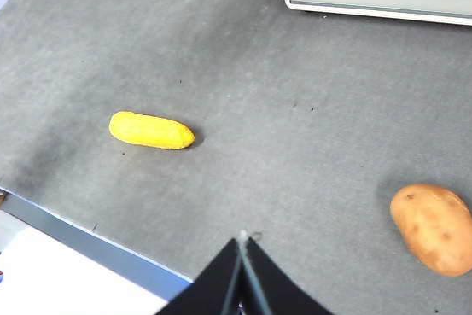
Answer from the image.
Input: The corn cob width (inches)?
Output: 1.6 inches
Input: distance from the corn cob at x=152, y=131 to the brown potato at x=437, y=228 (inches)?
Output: 14.0 inches
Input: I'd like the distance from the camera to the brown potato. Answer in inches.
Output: 13.3 inches
